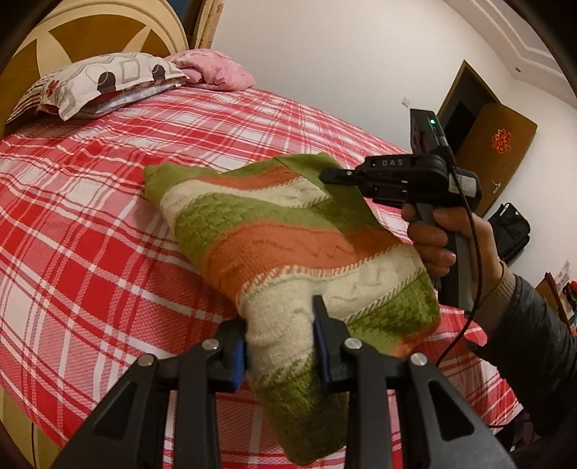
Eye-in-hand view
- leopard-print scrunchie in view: NO.
